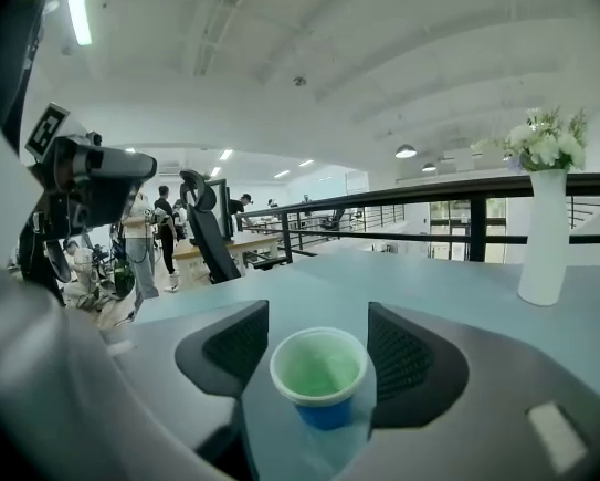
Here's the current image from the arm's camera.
> How far off is the railing at (475, 223) from whoever took this picture? Measure in metres.
0.46 m.
> Estimate the distance between the camera and the spot at (463, 227). Measure in metres.
5.13 m.
> So how far away from us is the spot at (307, 261) in this picture? Measure in metres.
0.68 m.
> The spot at (224, 119) vs the spot at (465, 169): is the first one farther from the camera?
No.
> Measure the spot at (224, 119) to the railing at (475, 223), straight line. Measure in metres.
3.58 m.
> Please compute the straight-line distance between the spot at (410, 211) and the spot at (307, 261). Measure in metres.
7.85 m.
